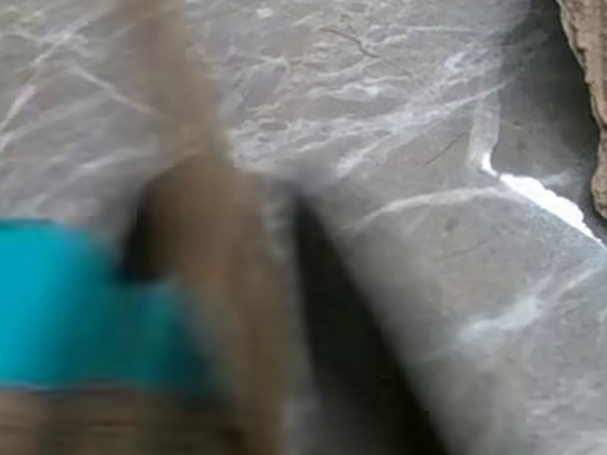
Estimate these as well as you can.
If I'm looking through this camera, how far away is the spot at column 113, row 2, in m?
0.198 m
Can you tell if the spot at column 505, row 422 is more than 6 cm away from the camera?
Yes
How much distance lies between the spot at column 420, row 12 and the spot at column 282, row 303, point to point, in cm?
9.2 cm
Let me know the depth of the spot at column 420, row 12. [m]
0.195 m
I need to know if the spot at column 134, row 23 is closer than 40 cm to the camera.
Yes
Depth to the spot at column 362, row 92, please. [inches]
7.0 in
